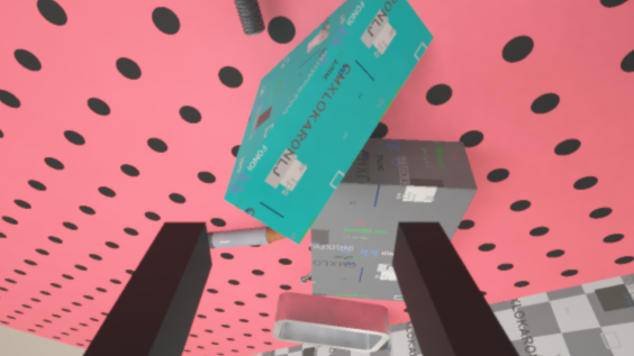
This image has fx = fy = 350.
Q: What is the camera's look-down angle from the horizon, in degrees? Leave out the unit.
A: 42
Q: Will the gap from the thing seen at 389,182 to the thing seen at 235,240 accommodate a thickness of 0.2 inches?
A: Yes.
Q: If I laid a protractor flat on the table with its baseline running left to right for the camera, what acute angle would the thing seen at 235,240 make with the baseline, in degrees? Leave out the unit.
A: 15
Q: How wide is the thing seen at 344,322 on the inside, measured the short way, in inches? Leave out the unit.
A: 2.6
